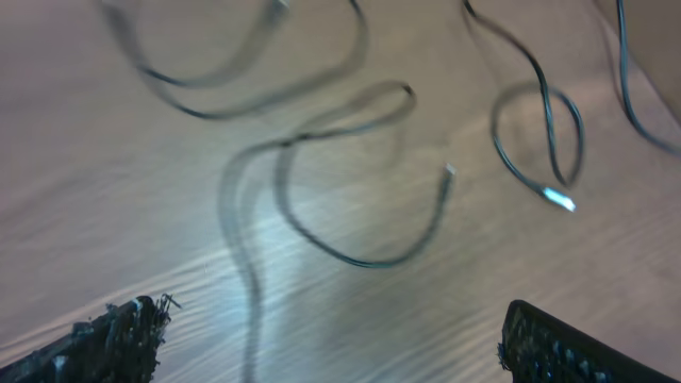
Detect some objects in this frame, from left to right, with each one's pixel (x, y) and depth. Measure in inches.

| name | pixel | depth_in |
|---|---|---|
| black cable | [121, 25] | 14.0 |
| black cable | [228, 203] | 12.9 |
| black cable | [662, 144] | 14.5 |

